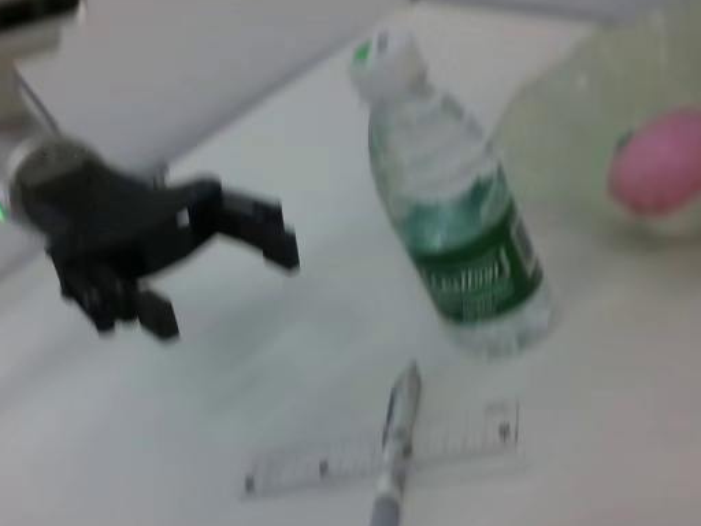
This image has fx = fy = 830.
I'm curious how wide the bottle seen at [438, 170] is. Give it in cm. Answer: 5.8
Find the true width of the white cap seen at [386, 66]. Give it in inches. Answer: 1.2
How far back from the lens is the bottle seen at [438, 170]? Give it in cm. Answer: 38.1
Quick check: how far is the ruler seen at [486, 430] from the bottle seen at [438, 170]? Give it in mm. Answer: 130
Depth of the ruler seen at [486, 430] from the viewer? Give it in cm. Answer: 40.8
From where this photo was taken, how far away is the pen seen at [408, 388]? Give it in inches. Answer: 17.6
